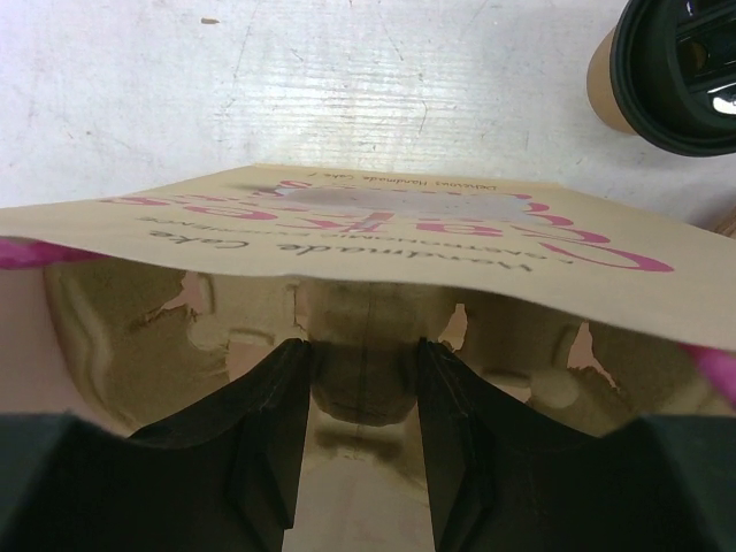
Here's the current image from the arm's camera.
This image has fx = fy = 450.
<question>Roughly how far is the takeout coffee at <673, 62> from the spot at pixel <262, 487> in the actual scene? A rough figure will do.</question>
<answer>Roughly 207 mm in a straight line.</answer>
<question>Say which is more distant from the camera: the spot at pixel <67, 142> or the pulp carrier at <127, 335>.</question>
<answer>The more distant is the spot at pixel <67, 142>.</answer>
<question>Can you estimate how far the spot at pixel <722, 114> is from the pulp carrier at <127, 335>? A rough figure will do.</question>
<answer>Roughly 249 mm in a straight line.</answer>
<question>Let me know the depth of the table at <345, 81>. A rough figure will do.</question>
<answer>Its depth is about 298 mm.</answer>
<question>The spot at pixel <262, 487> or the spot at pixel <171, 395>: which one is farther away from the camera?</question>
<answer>The spot at pixel <171, 395> is farther.</answer>
